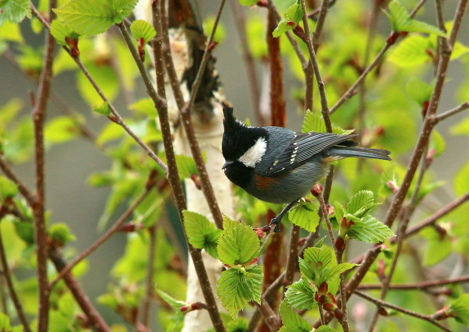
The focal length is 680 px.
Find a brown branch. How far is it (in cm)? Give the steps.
Pixel: (105, 100)
Endpoints: (31, 3), (166, 171)
Size in the image = √((166 − 31)² + (171 − 3)²) = 216 px
Actual size ≈ 12.6 cm
Distance = focal length × actual size / size in the image = 680 × 12.6 / 216 = 39.7 cm
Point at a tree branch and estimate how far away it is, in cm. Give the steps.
Pixel: (100, 238)
Endpoints: (49, 286), (148, 192)
Size in the image = √((148 − 49)² + (286 − 192)²) = 137 px
Actual size ≈ 9.5 cm
Distance = focal length × actual size / size in the image = 680 × 9.5 / 137 = 47.2 cm
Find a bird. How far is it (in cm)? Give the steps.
Pixel: (283, 159)
Endpoints: (224, 158), (390, 159)
Size in the image = √((390 − 224)² + (159 − 158)²) = 166 px
Actual size ≈ 11.4 cm
Distance = focal length × actual size / size in the image = 680 × 11.4 / 166 = 46.7 cm
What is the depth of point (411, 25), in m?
0.39
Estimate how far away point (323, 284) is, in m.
0.35
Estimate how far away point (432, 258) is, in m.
0.50
